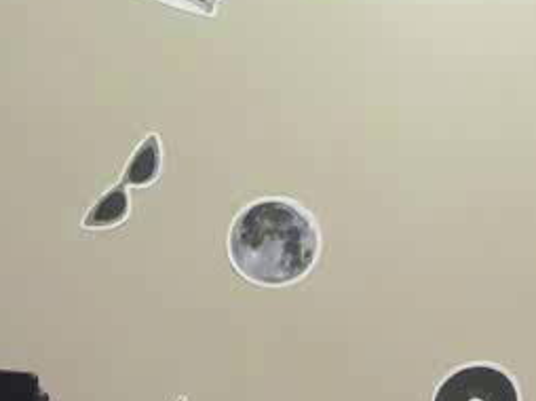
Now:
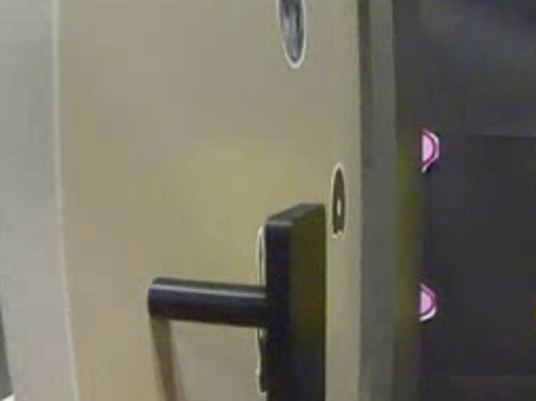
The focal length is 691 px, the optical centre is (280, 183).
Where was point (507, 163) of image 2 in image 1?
hidden
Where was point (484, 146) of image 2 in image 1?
hidden
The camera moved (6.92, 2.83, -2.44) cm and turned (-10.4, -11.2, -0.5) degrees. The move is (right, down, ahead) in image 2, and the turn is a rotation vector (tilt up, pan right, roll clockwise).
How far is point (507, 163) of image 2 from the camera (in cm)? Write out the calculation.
Same point in image 1: hidden, so can't triangulate
Estimated depth ≈ 93.3 cm
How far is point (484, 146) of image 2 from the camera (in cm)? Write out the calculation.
Same point in image 1: hidden, so can't triangulate
Estimated depth ≈ 93.6 cm
